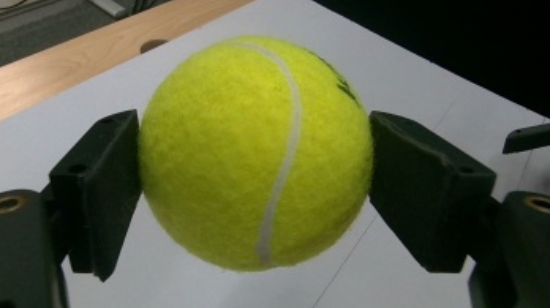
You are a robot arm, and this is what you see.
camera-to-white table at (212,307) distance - 9.1 inches
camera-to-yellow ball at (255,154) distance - 2.6 inches
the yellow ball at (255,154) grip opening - 2.2 inches
